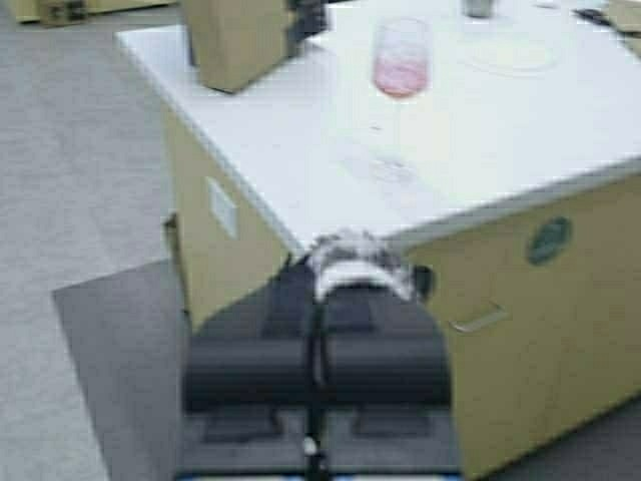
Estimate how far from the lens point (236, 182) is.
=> About 96.3cm from the camera.
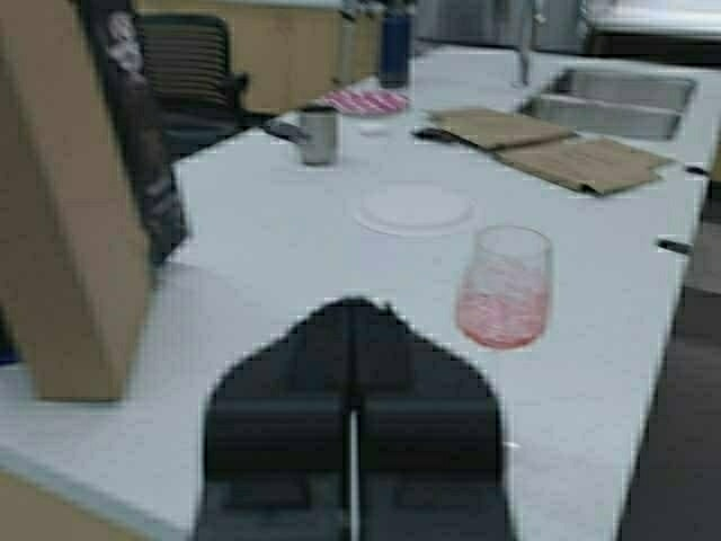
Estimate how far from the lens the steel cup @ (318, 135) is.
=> About 137.6cm from the camera.
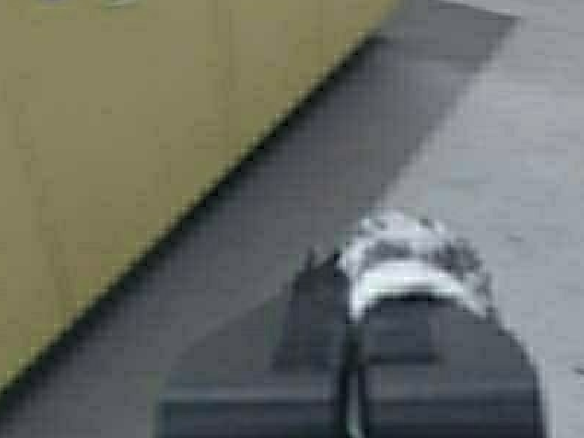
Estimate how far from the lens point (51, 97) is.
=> About 154.5cm from the camera.
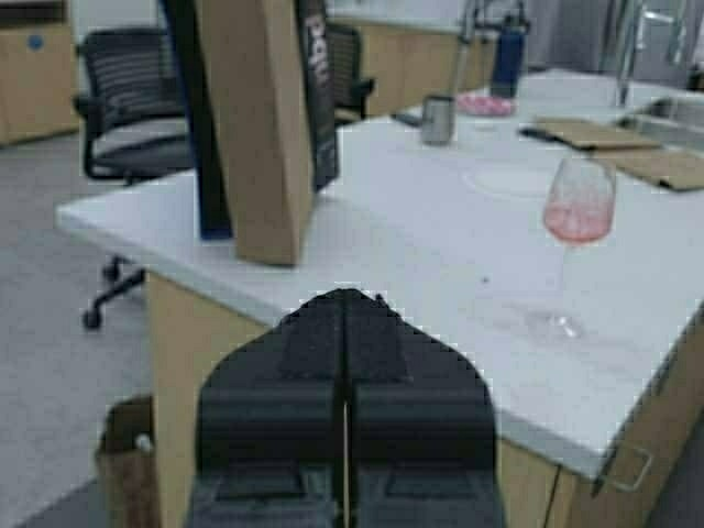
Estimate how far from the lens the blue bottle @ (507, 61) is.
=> About 216.9cm from the camera.
